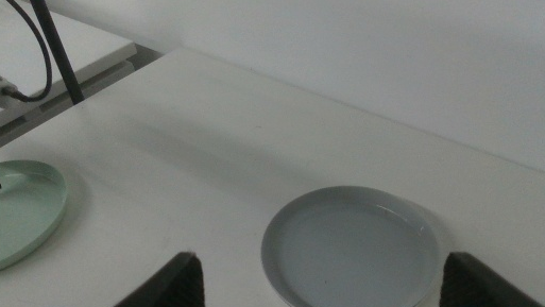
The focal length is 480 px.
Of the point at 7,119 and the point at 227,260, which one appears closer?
the point at 227,260

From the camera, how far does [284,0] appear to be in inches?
28.04

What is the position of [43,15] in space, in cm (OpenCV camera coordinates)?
(-33.0, -19.9, 71.7)

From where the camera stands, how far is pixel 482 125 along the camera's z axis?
61.4 cm

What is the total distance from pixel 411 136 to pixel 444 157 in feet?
0.19

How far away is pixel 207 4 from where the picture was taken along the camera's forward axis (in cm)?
82.5

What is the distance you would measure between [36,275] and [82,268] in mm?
49

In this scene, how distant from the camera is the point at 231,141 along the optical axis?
2.206 ft

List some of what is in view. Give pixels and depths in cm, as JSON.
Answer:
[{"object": "grey bowl", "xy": [346, 252], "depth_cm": 51.2}]

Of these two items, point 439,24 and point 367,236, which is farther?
point 439,24

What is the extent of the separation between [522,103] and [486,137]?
0.228 ft

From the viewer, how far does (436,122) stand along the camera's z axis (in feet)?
2.15

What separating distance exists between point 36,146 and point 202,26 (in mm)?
339

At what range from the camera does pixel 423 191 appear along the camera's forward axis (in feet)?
1.89

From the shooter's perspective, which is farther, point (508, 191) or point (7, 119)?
point (7, 119)

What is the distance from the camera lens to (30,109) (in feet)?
2.78

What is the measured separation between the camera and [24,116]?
33.41 inches

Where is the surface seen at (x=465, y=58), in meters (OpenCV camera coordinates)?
(0.237, -0.116, 0.580)
